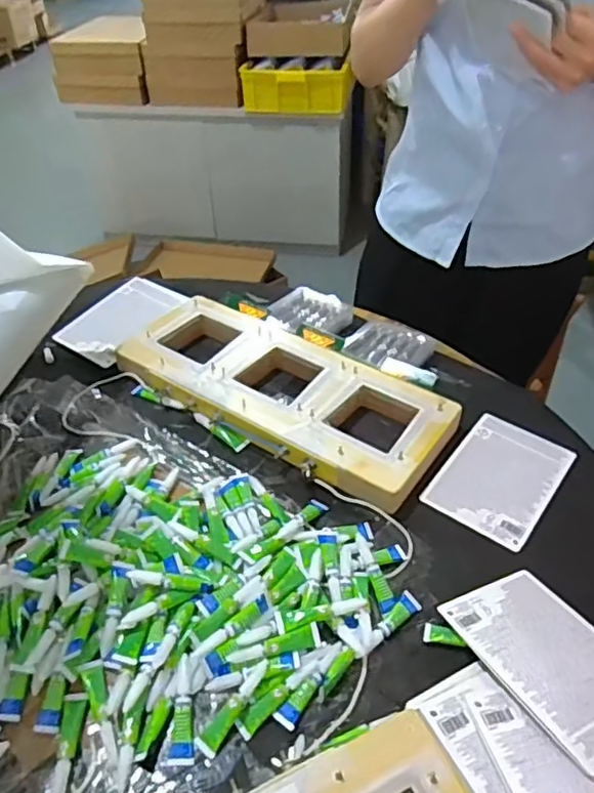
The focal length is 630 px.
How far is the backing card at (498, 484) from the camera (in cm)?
71.0
